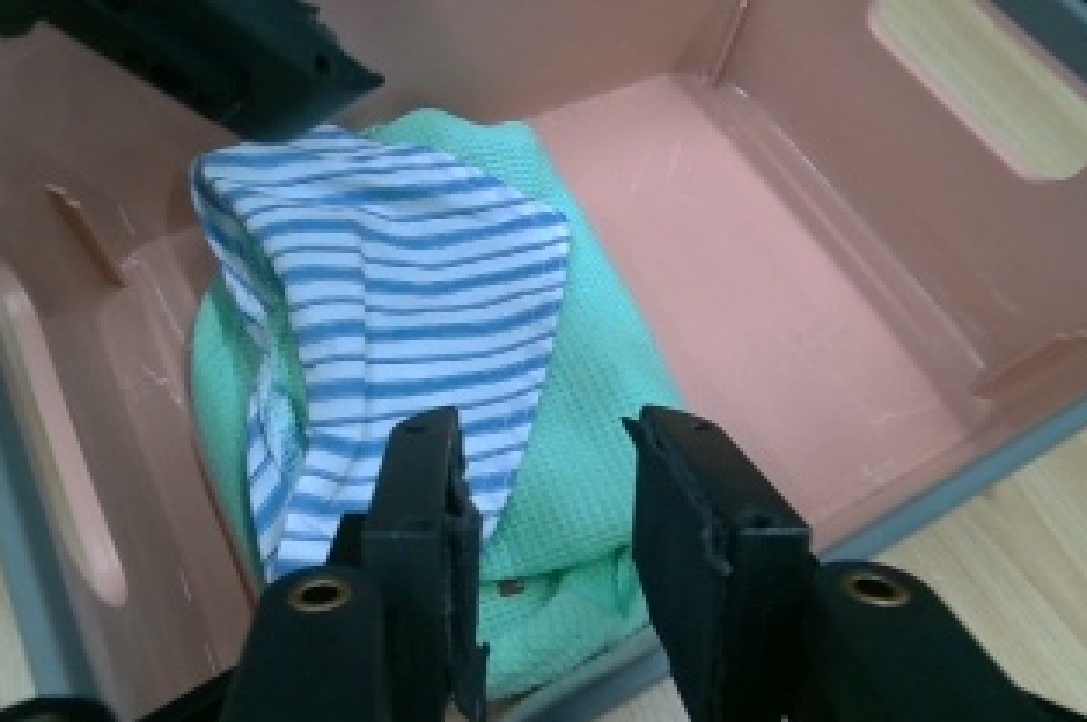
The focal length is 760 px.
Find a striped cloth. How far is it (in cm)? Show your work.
Position in the image: (390, 258)
Edges: (263, 358), (560, 304)
Apparent span = sqrt((560 - 263)^2 + (358 - 304)^2) = 302 px
Actual span ≈ 8.2 cm
Distance from the camera = focal length * actual span / apparent span = 760 * 8.2 / 302 = 20.6 cm
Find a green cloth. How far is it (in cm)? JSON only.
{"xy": [560, 588], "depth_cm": 18.5}
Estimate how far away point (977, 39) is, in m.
0.215
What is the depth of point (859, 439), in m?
0.228
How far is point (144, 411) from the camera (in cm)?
21.5
